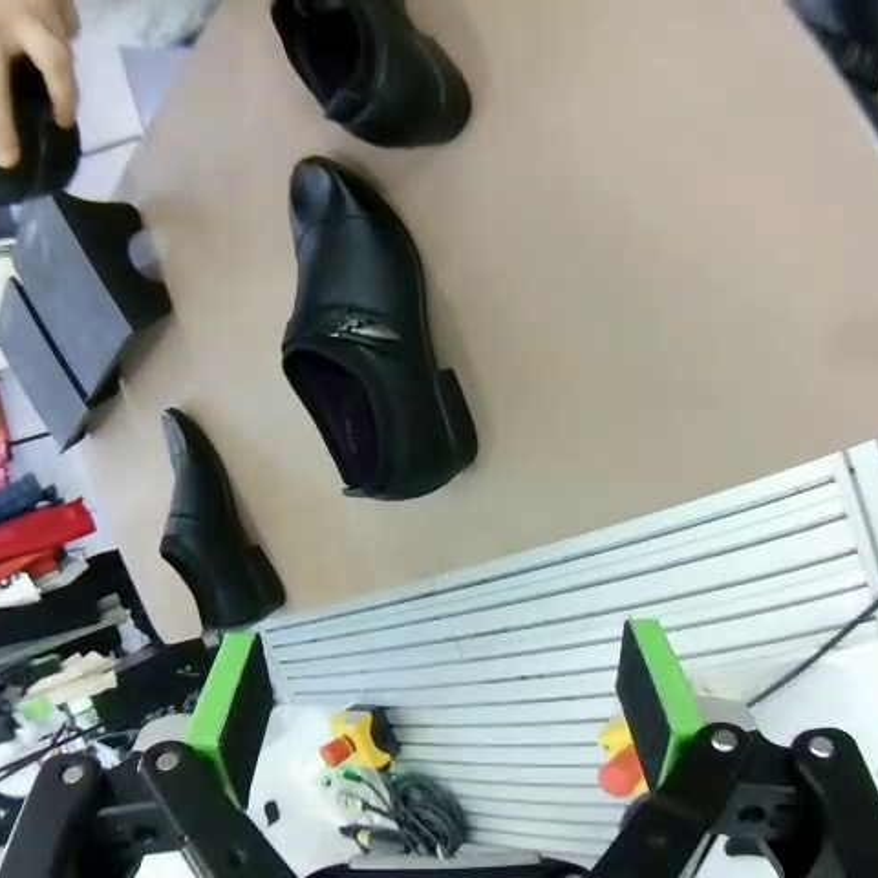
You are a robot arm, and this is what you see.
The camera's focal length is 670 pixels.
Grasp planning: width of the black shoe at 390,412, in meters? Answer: 0.103m
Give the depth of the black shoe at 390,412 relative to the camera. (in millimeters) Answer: 429mm
